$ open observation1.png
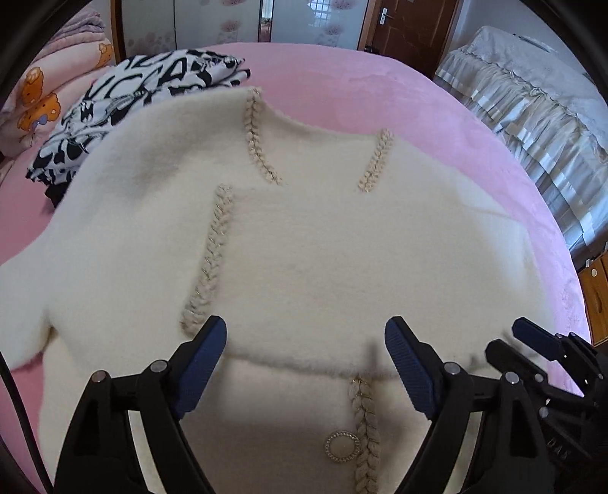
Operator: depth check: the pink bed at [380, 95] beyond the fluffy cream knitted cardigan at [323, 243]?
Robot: yes
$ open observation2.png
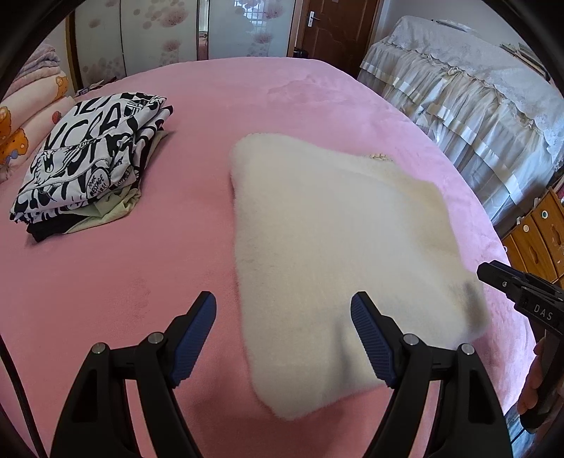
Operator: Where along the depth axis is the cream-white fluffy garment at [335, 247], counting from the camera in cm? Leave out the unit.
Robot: 17.5
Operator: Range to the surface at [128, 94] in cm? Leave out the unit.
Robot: 28.9
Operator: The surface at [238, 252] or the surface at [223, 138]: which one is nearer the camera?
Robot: surface at [238, 252]
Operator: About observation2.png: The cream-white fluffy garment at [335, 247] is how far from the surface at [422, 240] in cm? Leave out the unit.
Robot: 12.1
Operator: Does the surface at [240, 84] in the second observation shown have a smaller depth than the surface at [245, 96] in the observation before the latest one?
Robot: no
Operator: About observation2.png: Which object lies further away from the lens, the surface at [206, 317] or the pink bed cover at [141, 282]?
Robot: pink bed cover at [141, 282]
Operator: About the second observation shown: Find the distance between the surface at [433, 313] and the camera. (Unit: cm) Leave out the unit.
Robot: 15.4
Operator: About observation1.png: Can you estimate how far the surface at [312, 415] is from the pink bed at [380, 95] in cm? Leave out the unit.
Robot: 59.0
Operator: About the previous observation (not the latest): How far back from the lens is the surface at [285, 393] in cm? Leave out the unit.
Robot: 12.7
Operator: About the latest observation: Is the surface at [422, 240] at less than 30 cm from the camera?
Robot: yes
